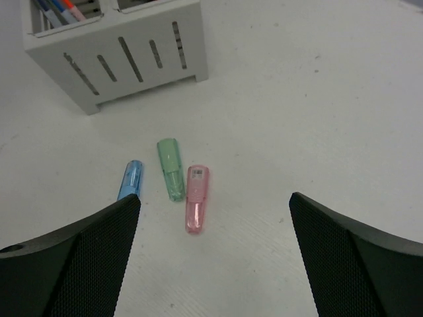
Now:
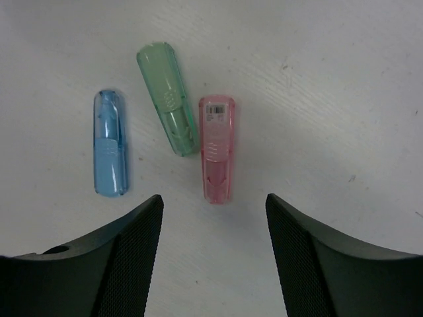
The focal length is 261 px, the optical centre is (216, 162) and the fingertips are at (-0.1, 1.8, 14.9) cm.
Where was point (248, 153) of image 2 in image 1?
[216, 201]
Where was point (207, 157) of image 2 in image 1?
[190, 200]
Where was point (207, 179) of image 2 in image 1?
[188, 215]
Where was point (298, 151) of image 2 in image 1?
[247, 202]
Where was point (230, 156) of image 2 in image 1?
[204, 200]
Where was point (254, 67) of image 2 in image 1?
[221, 154]
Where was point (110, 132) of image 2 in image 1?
[132, 182]
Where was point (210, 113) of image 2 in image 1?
[194, 174]
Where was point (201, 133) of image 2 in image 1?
[187, 186]
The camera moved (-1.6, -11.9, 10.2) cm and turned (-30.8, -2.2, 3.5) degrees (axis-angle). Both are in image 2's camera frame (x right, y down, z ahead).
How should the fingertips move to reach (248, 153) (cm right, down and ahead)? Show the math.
Match in image 1: (216, 201)
Lens distortion: small
Corrected for the turn = (216, 201) rotated by (30.8, 2.2, -3.5) degrees = (225, 55)
Disparity in y = 55 - 153 = -98 px
Pixels from centre = 55 - 162 = -107 px
Depth = (focal length * move down - pixels from centre * move ahead) / disparity = (261 * (-11.9) - (-107) * 10.2) / (-98) = (-3105.9 - (-1091.4)) / (-98) = -2014.5 / (-98) = 20.6 cm
Right of the camera = (x - centre x) * depth / focal length = (248 - 216) * 20.6 / 261 = 2.5 cm
Down from the camera = (y - centre y) * depth / focal length = (153 - 162) * 20.6 / 261 = -0.7 cm
Offset = (right, down, depth) - fingertips = (2.5, -0.7, 20.6) - (-0.1, 1.8, 14.9) = (2.6, -2.5, 5.7) cm
Between the fingers? no
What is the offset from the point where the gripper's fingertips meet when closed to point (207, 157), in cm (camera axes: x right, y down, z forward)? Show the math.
Match in image 1: (190, 200)
Lens distortion: small
Corrected for the turn = (190, 200) rotated by (30.8, 2.2, -3.5) degrees = (197, 55)
Disparity in y = 55 - 157 = -102 px
Pixels from centre = 55 - 162 = -107 px
Depth = (focal length * move down - pixels from centre * move ahead) / disparity = (261 * (-11.9) - (-107) * 10.2) / (-102) = (-3105.9 - (-1091.4)) / (-102) = -2014.5 / (-102) = 19.8 cm
Right of the camera = (x - centre x) * depth / focal length = (207 - 216) * 19.8 / 261 = -0.7 cm
Down from the camera = (y - centre y) * depth / focal length = (157 - 162) * 19.8 / 261 = -0.4 cm
Offset = (right, down, depth) - fingertips = (-0.7, -0.4, 19.8) - (-0.1, 1.8, 14.9) = (-0.6, -2.2, 4.9) cm
Between the fingers? no
